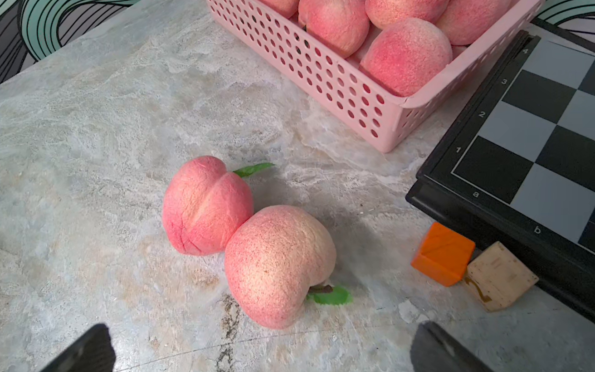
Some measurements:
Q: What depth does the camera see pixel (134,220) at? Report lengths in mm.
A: Approx. 295 mm.
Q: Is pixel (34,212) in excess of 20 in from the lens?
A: No.
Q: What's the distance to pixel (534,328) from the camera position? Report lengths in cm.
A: Approx. 23.7 cm.
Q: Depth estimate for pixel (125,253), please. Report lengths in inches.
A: Approx. 11.0 in.
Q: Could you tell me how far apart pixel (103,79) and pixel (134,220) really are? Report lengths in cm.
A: Approx. 22.2 cm.
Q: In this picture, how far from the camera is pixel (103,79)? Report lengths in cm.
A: Approx. 38.8 cm.
